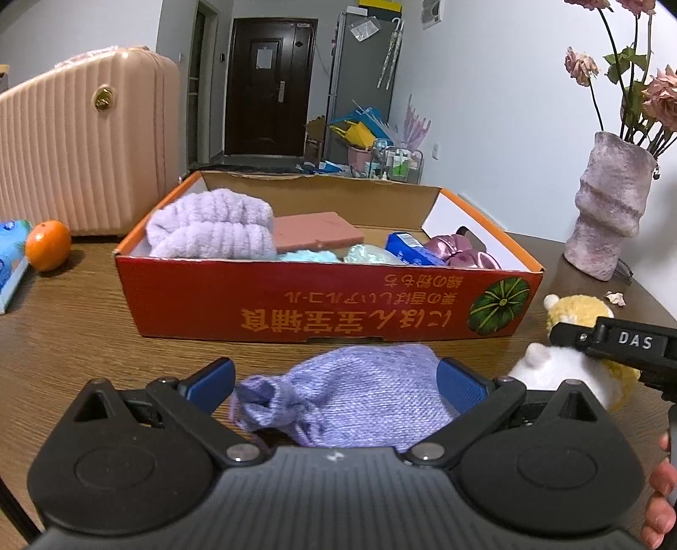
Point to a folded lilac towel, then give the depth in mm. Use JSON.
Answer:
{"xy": [212, 229], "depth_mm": 188}

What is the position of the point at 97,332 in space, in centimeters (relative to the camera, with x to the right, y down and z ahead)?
(-19.7, 4.1, 20.3)

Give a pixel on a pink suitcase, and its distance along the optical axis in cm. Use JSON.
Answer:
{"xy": [85, 140], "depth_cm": 24.6}

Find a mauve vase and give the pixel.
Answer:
(609, 207)

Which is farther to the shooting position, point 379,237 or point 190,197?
point 379,237

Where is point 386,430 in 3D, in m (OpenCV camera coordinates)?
(0.024, 0.071, 0.141)

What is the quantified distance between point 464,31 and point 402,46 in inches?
49.41

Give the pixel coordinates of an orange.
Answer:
[48,246]

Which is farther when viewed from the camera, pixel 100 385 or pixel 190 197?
pixel 190 197

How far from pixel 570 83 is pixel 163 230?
1.07 meters

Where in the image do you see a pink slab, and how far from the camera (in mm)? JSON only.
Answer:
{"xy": [315, 231], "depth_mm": 322}

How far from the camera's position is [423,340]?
0.25 meters

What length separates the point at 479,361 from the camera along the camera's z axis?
0.755ft

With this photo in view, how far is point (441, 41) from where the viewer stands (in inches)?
55.72

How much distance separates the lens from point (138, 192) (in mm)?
304

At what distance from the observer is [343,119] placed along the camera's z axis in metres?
2.42

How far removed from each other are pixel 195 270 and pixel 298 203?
23.9 cm

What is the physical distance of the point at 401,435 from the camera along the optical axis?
0.14m

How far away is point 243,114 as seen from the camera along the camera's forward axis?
12.934 ft

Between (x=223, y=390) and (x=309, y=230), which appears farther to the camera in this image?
(x=309, y=230)

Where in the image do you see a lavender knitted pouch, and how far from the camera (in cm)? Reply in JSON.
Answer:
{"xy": [351, 394], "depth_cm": 15.8}

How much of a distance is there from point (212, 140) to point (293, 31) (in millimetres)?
1938

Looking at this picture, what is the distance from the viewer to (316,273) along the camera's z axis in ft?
0.64
